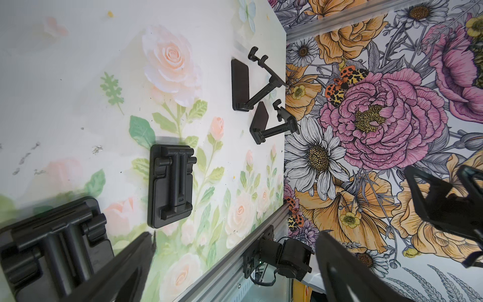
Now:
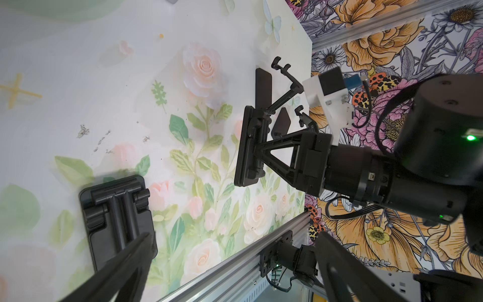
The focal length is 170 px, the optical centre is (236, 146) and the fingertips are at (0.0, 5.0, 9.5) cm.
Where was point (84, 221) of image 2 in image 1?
[6, 275]
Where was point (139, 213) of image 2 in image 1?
[93, 246]
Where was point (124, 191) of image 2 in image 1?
[66, 224]
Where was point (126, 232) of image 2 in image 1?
[73, 275]
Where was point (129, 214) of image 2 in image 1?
[76, 251]
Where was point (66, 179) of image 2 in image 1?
out of view
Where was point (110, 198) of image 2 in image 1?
[43, 238]
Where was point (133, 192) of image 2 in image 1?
[81, 222]
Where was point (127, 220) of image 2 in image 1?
[74, 260]
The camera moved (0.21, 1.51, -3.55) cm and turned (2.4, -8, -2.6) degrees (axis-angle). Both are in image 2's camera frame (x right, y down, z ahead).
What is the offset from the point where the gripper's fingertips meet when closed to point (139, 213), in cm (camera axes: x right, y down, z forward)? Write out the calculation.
In image 1: (93, 246)
Lens distortion: small
Without the rotation = (93, 246) rotated by (-2.4, 8, 2.6) degrees = (123, 239)
Disparity in y = 239 - 213 = 26 px
Pixels from centre = 239 - 146 = 93 px
Depth = (focal length * move down - pixels from centre * move ahead) / disparity = (170 * 1.51 - 93 * (-3.55)) / 26 = (256.7 - (-330.15)) / 26 = 586.85 / 26 = 22.6 cm
Right of the camera: about -12.9 cm
Down from the camera: about 8.4 cm
From the fingertips = (right, down, depth) - fingertips = (-12.9, 8.4, 22.6) - (0.0, 5.0, 9.5) = (-12.9, 3.4, 13.1) cm
Between the fingers? no
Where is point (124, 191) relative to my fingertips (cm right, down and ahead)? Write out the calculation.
In image 1: (66, 224)
Lens distortion: small
Without the rotation = (66, 224) rotated by (-2.4, 8, 2.6) degrees = (102, 216)
Disparity in y = 216 - 191 = 25 px
Pixels from centre = 216 - 146 = 70 px
Depth = (focal length * move down - pixels from centre * move ahead) / disparity = (170 * 1.51 - 70 * (-3.55)) / 25 = (256.7 - (-248.5)) / 25 = 505.2 / 25 = 20.2 cm
Right of the camera: about -13.3 cm
Down from the camera: about 5.0 cm
From the fingertips = (right, down, depth) - fingertips = (-13.3, 5.0, 20.2) - (0.0, 5.0, 9.5) = (-13.3, 0.0, 10.7) cm
Between the fingers? no
